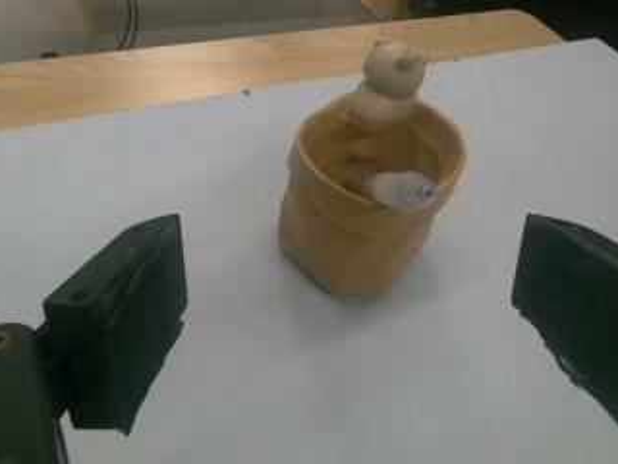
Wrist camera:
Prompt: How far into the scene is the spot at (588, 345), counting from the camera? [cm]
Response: 8.0

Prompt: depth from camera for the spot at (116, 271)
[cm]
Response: 7.2

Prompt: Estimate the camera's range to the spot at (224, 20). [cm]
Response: 156.6

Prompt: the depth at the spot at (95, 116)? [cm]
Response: 26.8

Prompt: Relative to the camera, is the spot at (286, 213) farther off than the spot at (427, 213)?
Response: yep

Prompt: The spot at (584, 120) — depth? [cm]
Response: 35.2

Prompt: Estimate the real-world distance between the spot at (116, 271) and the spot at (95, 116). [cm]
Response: 23.7

